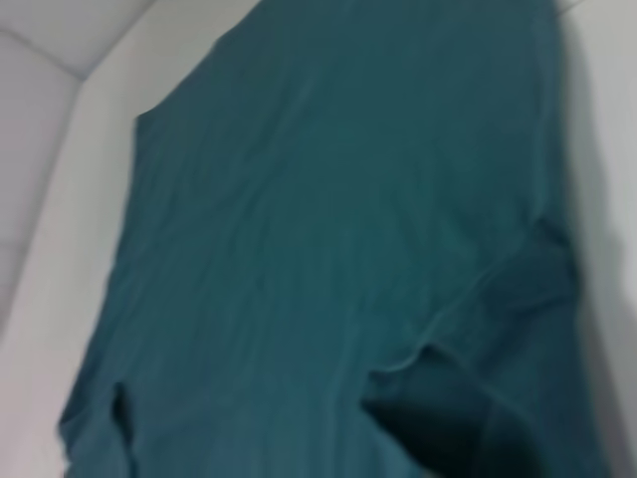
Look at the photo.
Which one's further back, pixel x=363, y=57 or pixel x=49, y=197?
Pixel x=49, y=197
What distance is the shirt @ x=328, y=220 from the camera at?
41.1 centimeters
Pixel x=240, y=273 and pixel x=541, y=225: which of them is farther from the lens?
Pixel x=240, y=273
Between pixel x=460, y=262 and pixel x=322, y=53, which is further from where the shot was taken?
Pixel x=322, y=53
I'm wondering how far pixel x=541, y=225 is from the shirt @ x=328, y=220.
16.9 centimeters
